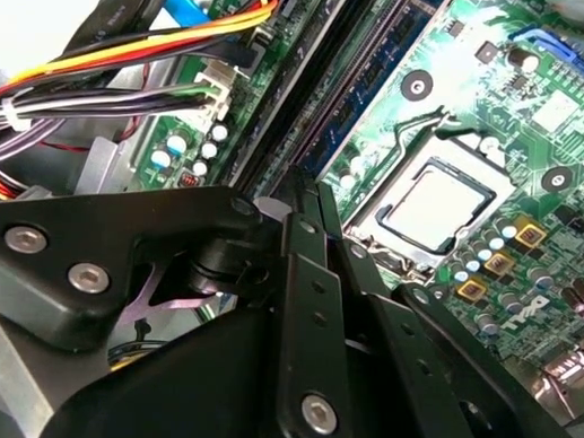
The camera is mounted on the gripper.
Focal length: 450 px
(1) Depth ordering question: point (269, 270) in front of the rails at (287, 108) relative to the camera?
Solution: yes
(2) Answer this for the image: point (456, 9) closer to the camera than point (471, 178)?
Solution: yes
(3) How far does the camera sit from point (216, 231)? Use metres.
Solution: 0.109
(4) Is the distance from the camera to point (215, 273) smaller than the distance from the camera to point (87, 215)?
Solution: no
